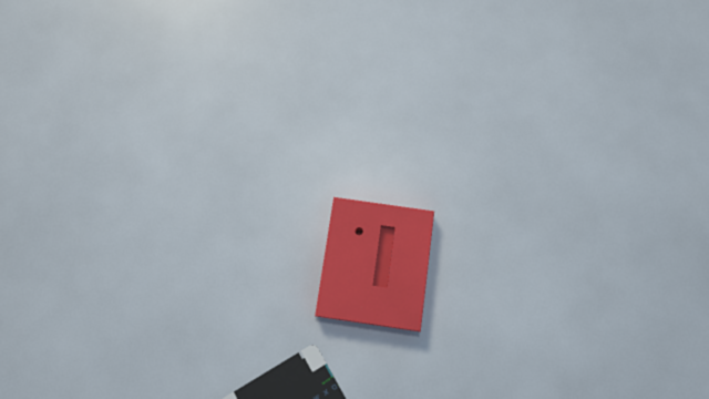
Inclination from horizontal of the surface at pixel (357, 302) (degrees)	0°
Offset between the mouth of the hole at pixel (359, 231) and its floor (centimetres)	0.8 cm
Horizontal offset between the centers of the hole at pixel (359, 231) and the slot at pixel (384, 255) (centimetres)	1.8 cm
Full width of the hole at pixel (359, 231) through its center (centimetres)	0.4 cm
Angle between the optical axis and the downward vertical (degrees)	13°
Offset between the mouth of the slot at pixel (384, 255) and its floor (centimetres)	0.4 cm
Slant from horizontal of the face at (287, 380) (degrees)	0°
